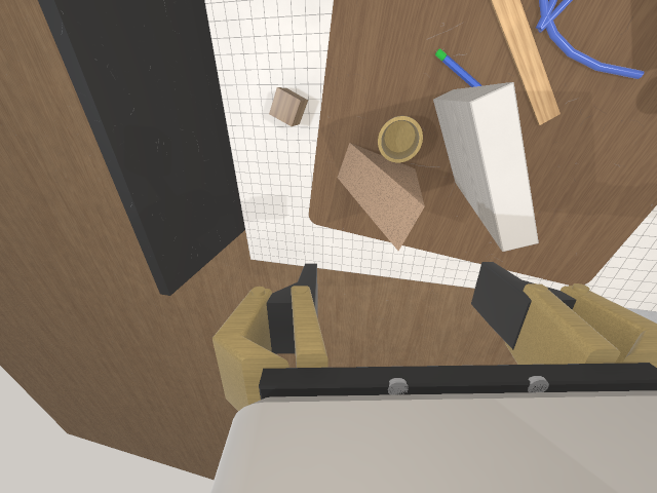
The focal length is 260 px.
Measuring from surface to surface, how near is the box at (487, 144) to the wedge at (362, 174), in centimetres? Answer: 4.3
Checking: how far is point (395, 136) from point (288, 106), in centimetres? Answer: 14.2
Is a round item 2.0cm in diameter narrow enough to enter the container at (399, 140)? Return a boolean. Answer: true
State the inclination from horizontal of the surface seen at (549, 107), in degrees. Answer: 0
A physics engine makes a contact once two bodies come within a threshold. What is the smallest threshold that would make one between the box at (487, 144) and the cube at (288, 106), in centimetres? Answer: 15.8
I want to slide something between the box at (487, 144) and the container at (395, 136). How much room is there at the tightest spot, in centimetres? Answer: 2.3
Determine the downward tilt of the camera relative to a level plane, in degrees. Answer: 58
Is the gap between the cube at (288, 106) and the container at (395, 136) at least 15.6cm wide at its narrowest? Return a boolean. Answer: false
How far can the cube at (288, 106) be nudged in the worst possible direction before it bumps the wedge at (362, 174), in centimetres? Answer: 7.4
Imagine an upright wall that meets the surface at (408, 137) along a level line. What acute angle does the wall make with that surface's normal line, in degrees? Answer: 1
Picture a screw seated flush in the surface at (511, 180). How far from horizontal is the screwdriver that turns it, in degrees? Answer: 90
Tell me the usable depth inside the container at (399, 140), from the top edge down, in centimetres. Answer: 3.2
